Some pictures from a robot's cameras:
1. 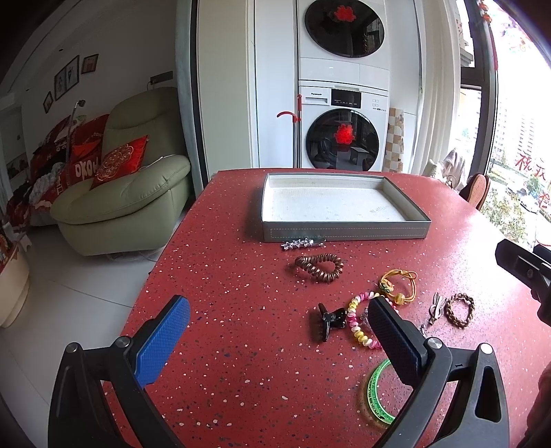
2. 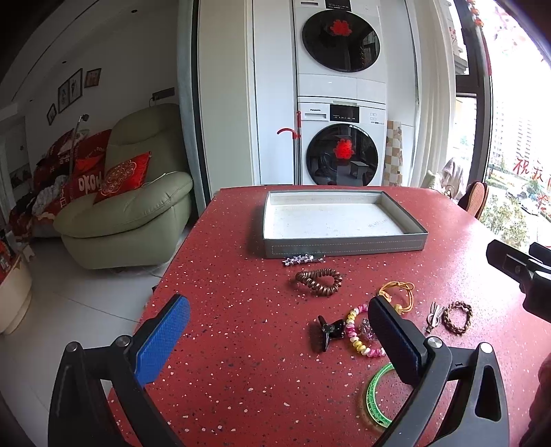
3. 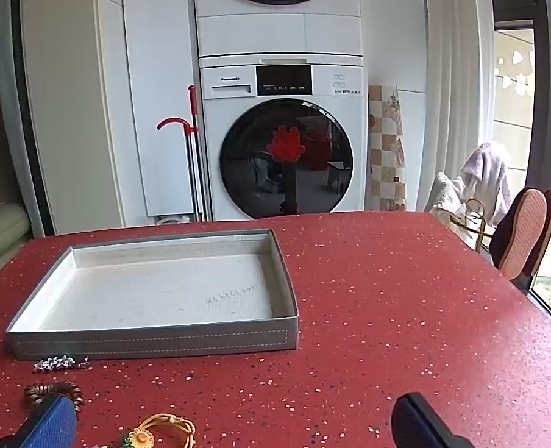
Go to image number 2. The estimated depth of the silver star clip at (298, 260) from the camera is 0.31 m.
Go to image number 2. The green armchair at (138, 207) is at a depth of 0.83 m.
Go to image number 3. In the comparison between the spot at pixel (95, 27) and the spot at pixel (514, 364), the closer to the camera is the spot at pixel (514, 364).
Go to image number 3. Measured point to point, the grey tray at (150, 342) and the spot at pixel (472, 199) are 0.88 m apart.
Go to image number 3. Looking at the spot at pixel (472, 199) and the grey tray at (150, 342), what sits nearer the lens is the grey tray at (150, 342).
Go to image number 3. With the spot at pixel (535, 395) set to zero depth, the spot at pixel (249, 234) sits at 0.26 m.
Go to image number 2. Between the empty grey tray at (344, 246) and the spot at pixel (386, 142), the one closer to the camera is the empty grey tray at (344, 246).
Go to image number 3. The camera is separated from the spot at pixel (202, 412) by 0.26 m.
